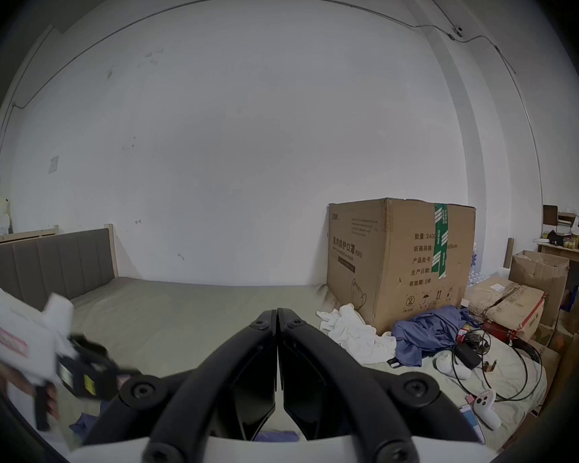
Q: Tell me the distance from the viewpoint to the spot at column 418, row 159. I need it in cm. Use a full sentence.
A: From the look of it, the spot at column 418, row 159 is 117.3 cm from the camera.
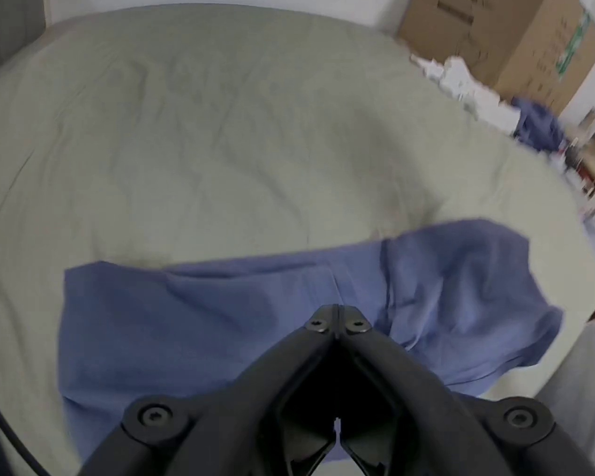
Q: Tell me the distance from the viewpoint to the spot at column 514, row 380. I need it in cm. Use a full sentence.
A: From the look of it, the spot at column 514, row 380 is 18.8 cm from the camera.
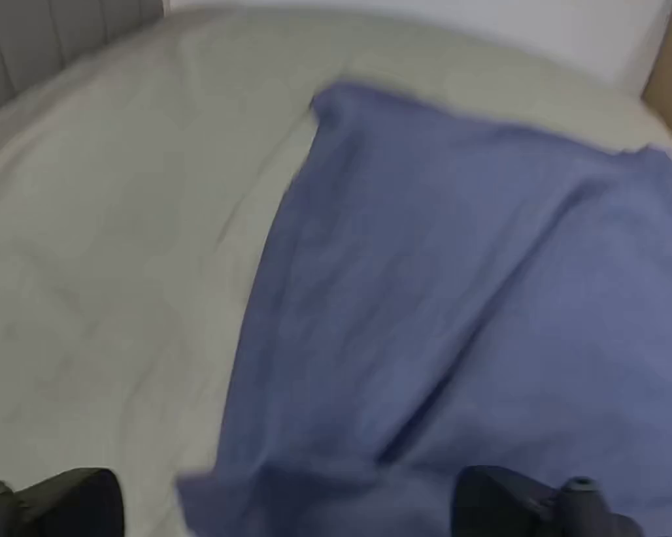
Q: Tell me the distance from the viewpoint to the spot at column 204, row 477. I need it in cm. Use a full sentence.
A: From the look of it, the spot at column 204, row 477 is 14.3 cm from the camera.
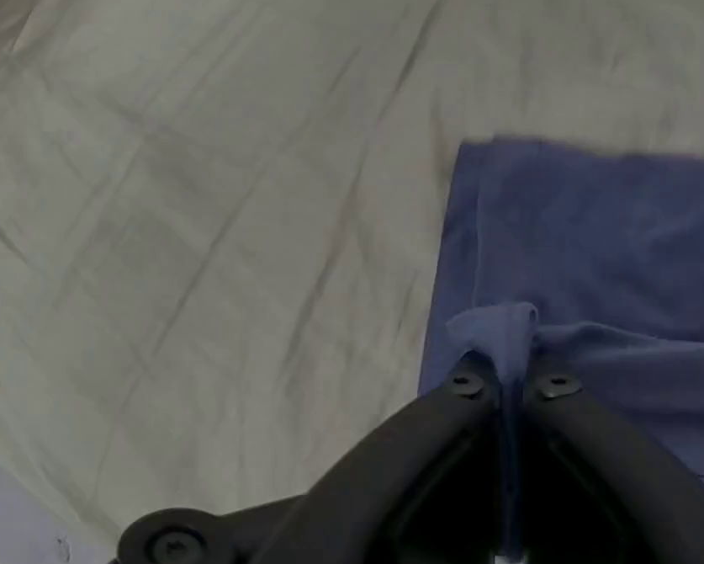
Q: Tell me the distance from the viewpoint to the spot at column 319, row 460. I need it in cm. Use a full sentence.
A: From the look of it, the spot at column 319, row 460 is 16.7 cm from the camera.
